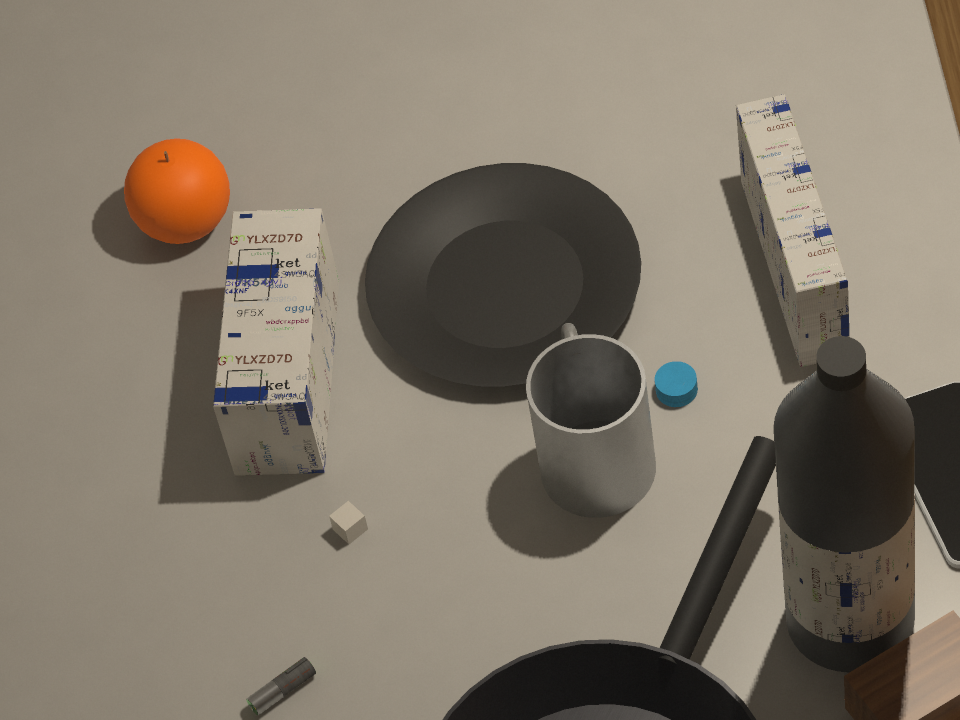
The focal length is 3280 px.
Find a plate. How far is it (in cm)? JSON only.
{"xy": [500, 271], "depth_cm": 244.6}
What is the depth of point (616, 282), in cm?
241.6
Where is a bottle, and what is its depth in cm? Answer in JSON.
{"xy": [846, 510], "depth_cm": 205.7}
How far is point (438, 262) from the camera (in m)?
2.457
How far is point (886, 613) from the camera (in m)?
2.172
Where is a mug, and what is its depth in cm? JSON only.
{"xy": [586, 400], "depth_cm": 233.7}
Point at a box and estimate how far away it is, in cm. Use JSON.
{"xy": [277, 342], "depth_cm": 232.3}
